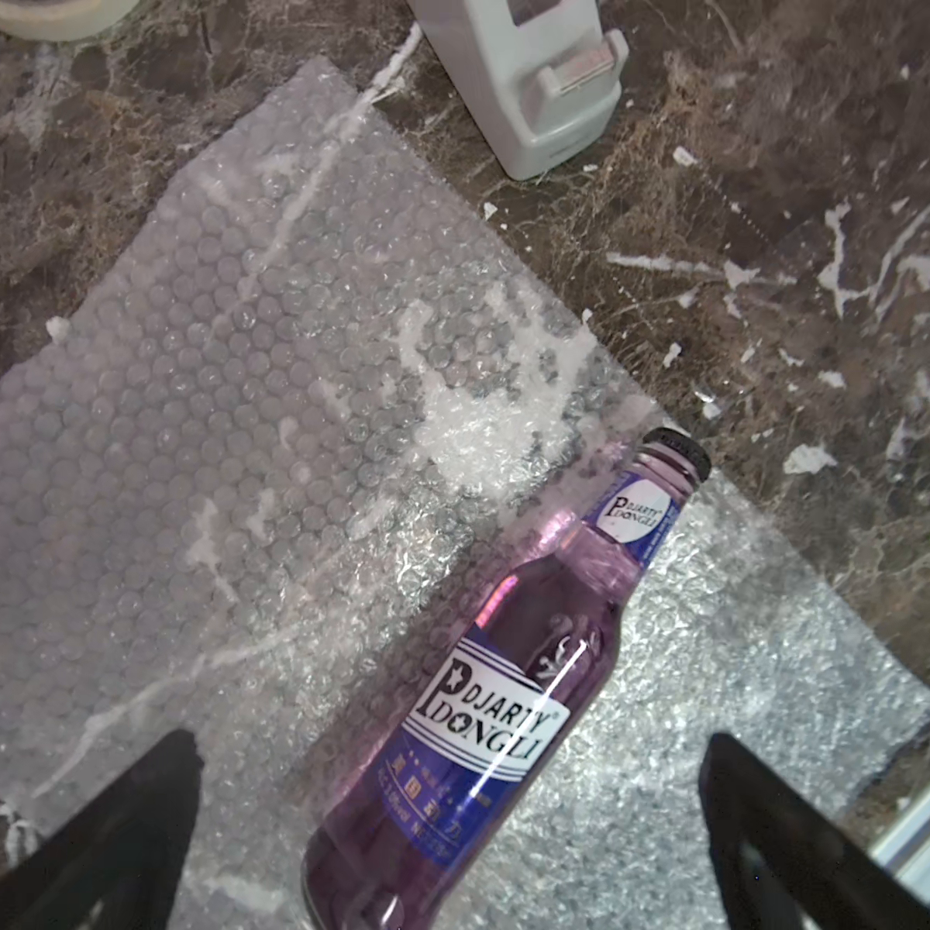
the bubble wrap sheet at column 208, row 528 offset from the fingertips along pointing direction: 125 millimeters
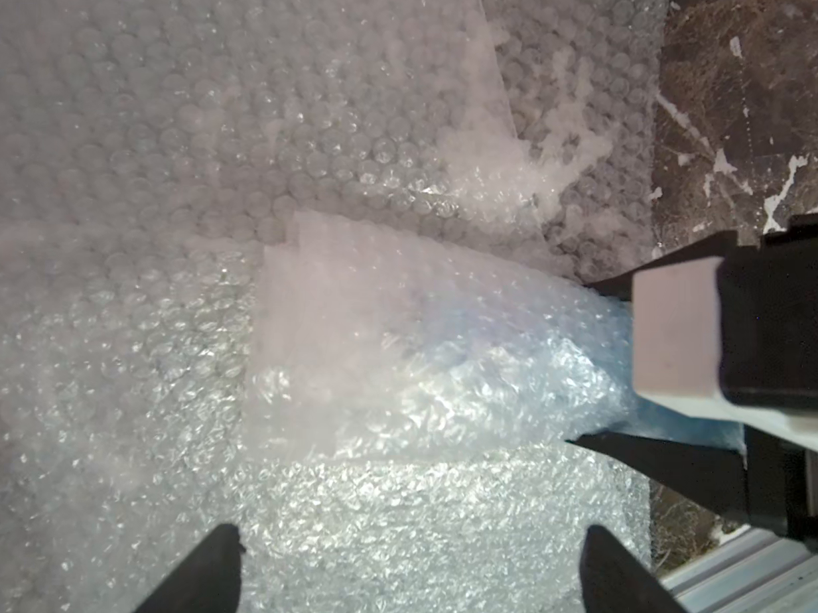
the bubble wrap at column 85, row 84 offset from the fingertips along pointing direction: 115 millimeters
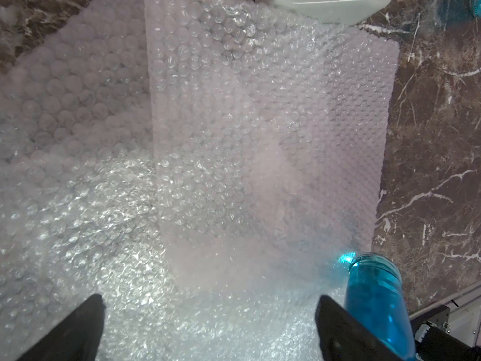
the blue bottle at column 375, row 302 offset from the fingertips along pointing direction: 88 millimeters
